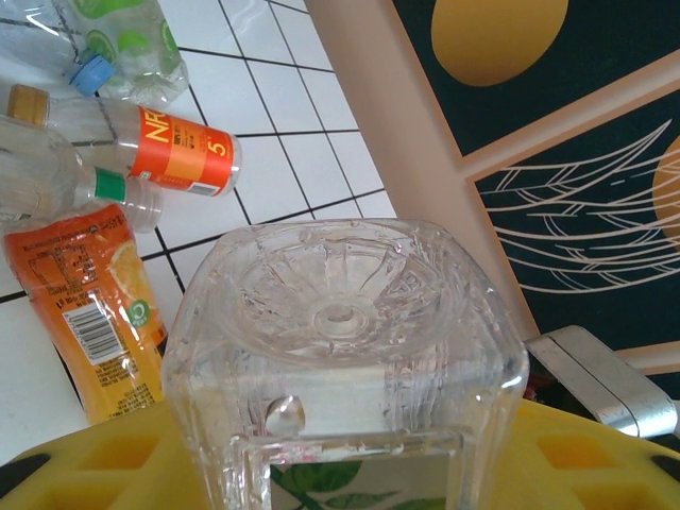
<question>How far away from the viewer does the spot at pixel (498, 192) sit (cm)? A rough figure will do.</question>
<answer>63 cm</answer>
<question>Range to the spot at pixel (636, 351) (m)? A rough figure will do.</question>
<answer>0.59 m</answer>
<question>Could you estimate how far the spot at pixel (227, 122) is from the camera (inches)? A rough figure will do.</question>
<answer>18 in</answer>
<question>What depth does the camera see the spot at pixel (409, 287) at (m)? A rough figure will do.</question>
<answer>0.08 m</answer>
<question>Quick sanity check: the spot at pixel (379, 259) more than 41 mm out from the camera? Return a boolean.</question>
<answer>true</answer>
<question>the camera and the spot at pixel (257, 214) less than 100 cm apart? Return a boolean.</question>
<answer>true</answer>
